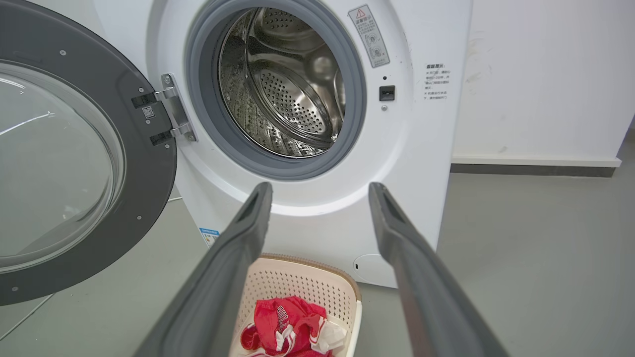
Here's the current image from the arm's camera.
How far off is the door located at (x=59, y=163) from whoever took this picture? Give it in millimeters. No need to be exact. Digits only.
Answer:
374
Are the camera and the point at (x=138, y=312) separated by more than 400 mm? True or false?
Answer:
True
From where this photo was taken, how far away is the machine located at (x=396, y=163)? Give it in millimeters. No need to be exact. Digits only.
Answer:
409
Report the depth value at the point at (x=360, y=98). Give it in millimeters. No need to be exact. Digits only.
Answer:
387
